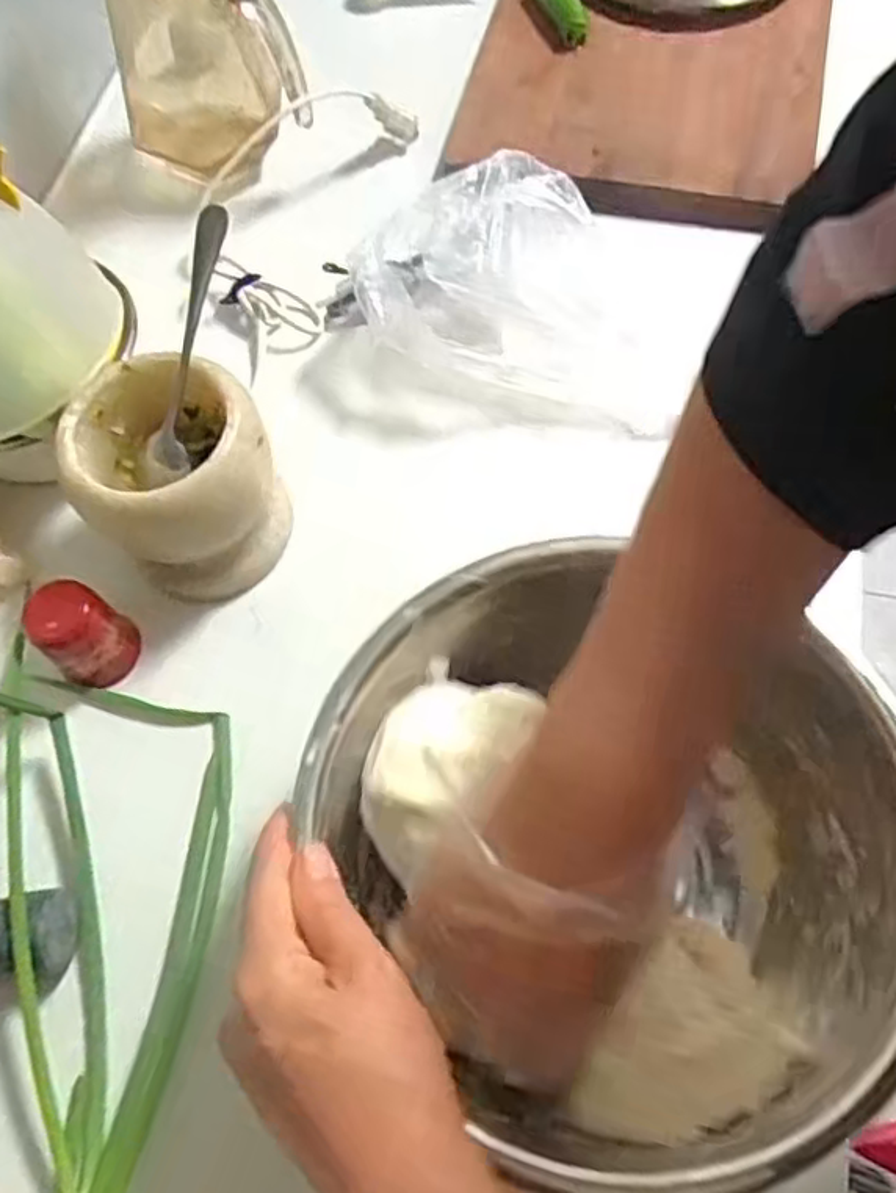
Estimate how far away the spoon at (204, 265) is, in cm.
46.7
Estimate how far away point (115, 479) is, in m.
0.446
